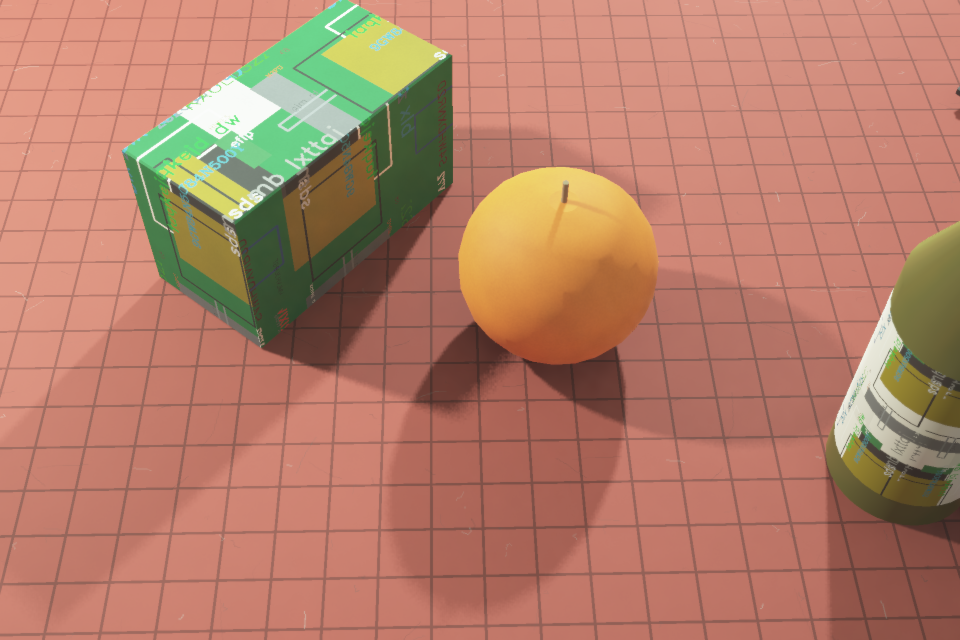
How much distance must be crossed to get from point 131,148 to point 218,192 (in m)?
0.045

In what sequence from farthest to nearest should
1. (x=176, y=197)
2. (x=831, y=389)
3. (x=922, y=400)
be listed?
(x=831, y=389) > (x=176, y=197) > (x=922, y=400)

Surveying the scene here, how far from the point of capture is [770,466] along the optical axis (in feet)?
1.567

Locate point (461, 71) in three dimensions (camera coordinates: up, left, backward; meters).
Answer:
(0.133, 0.010, -0.629)

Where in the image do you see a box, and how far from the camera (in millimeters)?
(296, 167), 469 millimeters

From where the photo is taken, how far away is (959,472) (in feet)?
1.416

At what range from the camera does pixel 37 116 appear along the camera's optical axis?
60.3 centimetres

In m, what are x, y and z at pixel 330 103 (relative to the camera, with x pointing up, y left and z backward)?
(0.090, 0.062, -0.493)

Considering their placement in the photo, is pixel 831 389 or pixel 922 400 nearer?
pixel 922 400

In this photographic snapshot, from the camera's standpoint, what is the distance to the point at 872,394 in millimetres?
429

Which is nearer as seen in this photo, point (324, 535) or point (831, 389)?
point (324, 535)

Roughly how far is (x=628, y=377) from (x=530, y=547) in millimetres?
92

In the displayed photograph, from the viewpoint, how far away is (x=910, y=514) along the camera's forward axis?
0.455 meters

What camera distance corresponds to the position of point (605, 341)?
1.550 feet

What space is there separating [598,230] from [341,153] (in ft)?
0.366

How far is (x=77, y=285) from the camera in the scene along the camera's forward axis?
0.533 meters

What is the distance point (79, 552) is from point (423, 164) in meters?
0.225

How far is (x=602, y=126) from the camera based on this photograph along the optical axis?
60.4 centimetres
